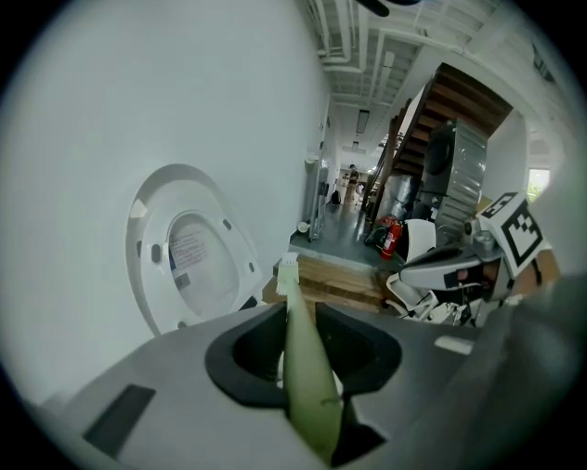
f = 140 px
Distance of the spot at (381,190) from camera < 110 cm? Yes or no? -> No
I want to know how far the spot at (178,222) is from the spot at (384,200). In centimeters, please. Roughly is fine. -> 272
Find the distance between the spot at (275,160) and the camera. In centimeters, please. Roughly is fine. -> 85
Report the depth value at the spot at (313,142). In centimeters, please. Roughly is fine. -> 153
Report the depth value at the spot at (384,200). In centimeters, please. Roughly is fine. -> 218
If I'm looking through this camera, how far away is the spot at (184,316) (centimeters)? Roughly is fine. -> 25
